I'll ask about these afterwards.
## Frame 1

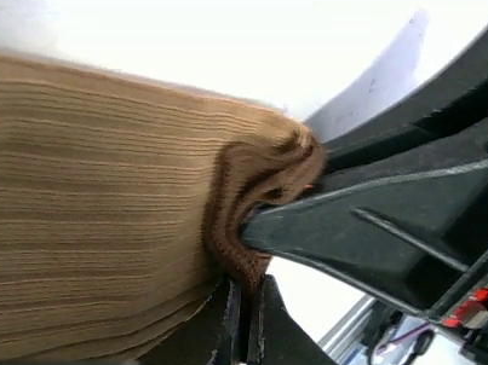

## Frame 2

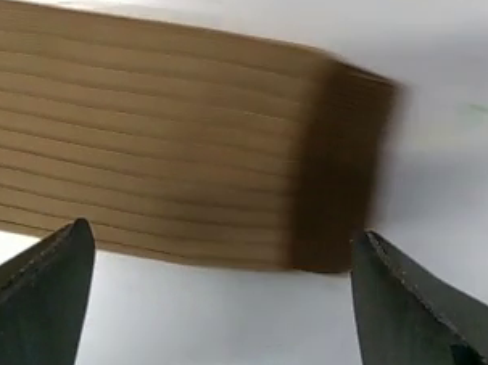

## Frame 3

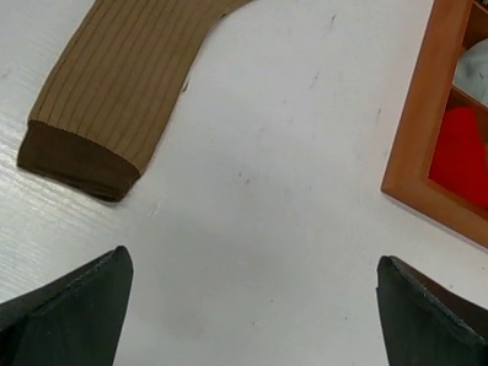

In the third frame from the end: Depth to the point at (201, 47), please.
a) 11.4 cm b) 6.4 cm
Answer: a
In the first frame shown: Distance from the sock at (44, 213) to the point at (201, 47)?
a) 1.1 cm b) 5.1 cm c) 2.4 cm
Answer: b
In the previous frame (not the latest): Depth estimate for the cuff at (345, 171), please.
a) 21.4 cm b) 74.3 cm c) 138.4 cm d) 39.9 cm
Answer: a
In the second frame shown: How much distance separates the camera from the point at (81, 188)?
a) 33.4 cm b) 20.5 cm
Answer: b
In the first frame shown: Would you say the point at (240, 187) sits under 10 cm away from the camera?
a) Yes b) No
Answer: b
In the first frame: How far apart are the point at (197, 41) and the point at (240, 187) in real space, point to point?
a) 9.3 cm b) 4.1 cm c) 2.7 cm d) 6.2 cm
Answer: b
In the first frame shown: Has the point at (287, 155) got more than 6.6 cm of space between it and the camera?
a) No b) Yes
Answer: b
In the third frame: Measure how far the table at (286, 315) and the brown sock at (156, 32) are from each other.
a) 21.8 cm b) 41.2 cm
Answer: a
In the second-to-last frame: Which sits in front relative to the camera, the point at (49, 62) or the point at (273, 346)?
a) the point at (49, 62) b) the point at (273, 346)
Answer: a
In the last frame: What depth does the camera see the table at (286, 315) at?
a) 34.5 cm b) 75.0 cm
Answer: a
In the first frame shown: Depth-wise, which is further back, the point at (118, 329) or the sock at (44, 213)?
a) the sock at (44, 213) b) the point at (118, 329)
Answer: b
